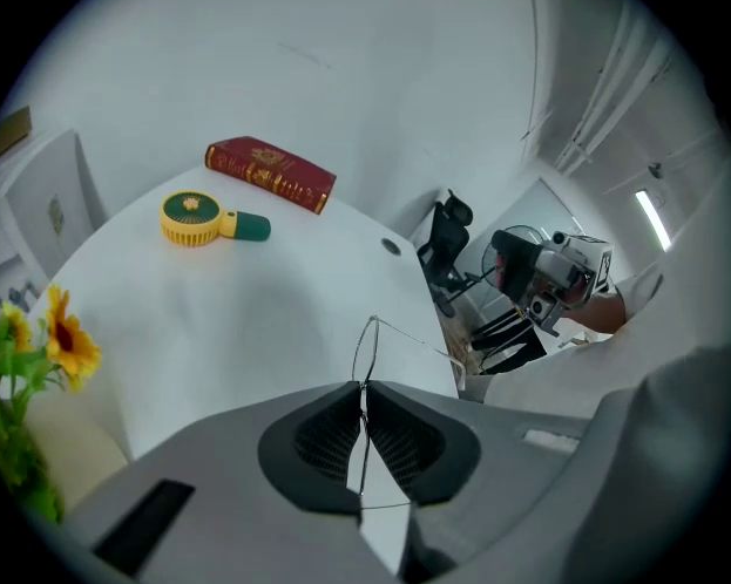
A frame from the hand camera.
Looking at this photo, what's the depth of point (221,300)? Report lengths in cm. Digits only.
16.1

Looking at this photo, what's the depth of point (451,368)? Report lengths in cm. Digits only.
31.7

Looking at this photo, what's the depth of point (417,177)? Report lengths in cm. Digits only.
98.3

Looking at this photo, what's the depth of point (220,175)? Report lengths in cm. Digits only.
25.9

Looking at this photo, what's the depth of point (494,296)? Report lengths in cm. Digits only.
275.9

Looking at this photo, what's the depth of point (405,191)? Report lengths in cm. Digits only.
105.0

